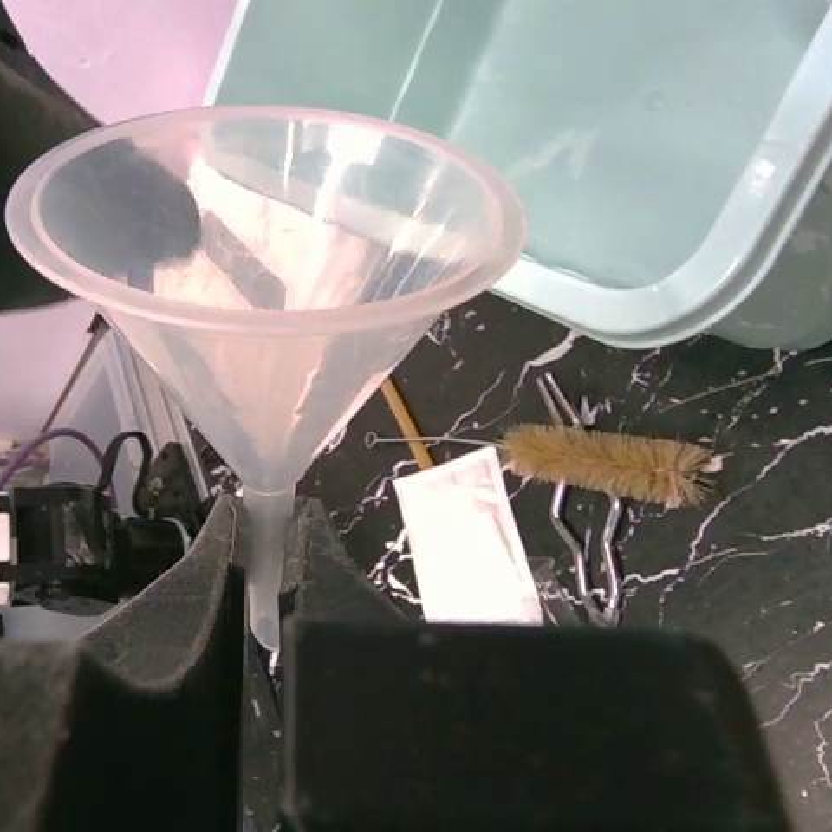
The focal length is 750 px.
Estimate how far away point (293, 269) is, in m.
0.114
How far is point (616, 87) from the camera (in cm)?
36.1
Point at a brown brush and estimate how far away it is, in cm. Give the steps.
Location: (645, 468)
Opposite edges: (503, 441), (700, 479)
Size in the image = sqrt((700 - 503)**2 + (479 - 441)**2) = 201 px
Real size ~ 8.7 cm
Depth = focal length * real size / size in the image = 750 * 8.7 / 201 = 32.5 cm
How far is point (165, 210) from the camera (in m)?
0.108
